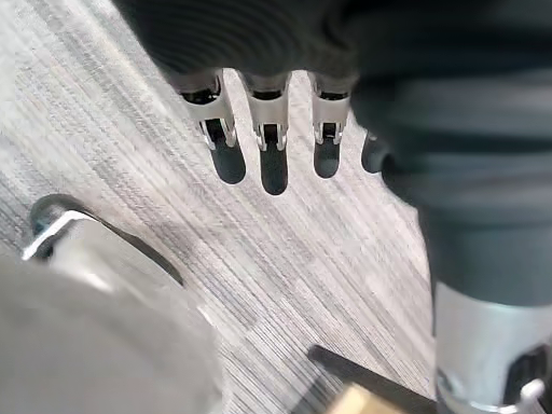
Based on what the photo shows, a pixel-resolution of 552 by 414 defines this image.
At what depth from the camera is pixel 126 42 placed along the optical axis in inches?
18.82

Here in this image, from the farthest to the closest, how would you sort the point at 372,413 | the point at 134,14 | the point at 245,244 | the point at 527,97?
the point at 245,244 > the point at 372,413 > the point at 134,14 > the point at 527,97

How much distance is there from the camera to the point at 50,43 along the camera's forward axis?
0.450 meters

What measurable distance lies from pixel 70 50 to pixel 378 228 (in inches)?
20.80

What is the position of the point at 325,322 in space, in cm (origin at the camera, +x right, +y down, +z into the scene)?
(8.2, 19.3, 52.4)

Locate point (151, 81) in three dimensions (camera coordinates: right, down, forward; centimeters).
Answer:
(-17.1, -17.3, 48.0)

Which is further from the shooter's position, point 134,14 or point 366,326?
point 366,326

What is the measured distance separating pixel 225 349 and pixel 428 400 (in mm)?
274

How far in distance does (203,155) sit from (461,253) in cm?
46.8

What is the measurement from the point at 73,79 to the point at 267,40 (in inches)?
18.80

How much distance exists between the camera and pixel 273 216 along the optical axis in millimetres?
520

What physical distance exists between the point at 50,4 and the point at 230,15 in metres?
0.528

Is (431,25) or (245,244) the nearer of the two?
(431,25)

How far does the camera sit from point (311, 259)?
0.533m

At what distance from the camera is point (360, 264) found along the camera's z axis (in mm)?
563

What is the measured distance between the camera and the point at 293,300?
511 millimetres

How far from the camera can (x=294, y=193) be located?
0.539 meters

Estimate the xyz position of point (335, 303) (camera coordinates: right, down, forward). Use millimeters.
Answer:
(102, 164, 536)

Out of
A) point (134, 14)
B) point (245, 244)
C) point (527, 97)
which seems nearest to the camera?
point (527, 97)

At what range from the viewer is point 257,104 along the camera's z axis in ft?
0.444

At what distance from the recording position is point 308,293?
52.2 centimetres

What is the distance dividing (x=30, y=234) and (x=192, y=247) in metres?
0.181

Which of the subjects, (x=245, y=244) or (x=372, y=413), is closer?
(x=372, y=413)
